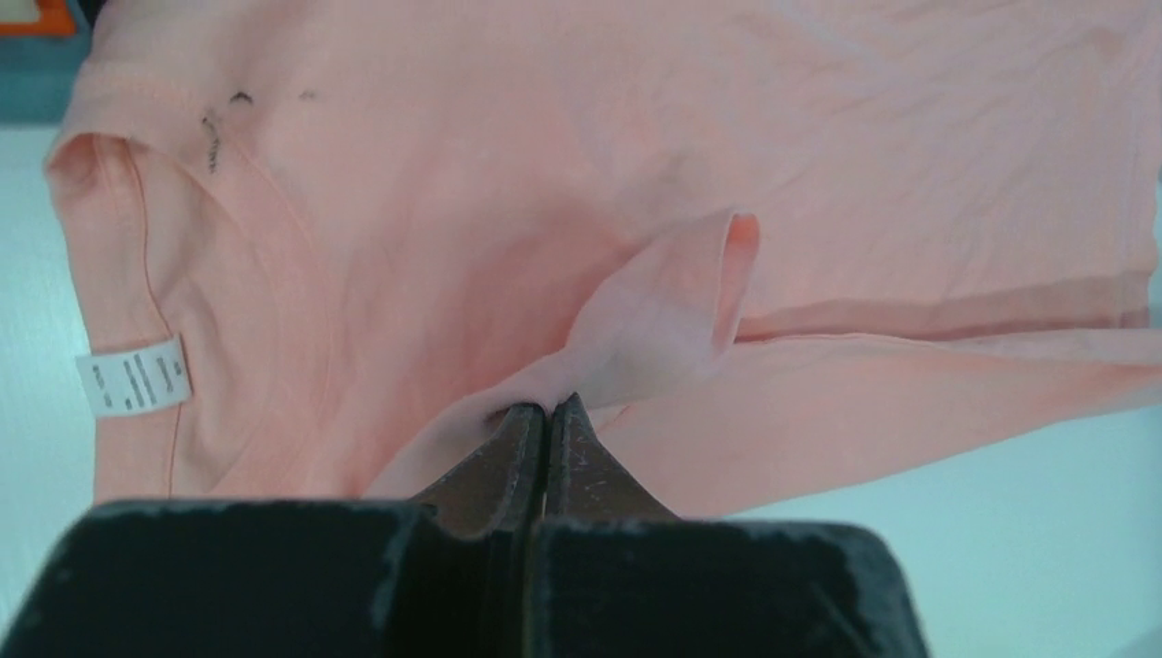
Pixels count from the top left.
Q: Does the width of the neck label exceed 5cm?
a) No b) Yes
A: a
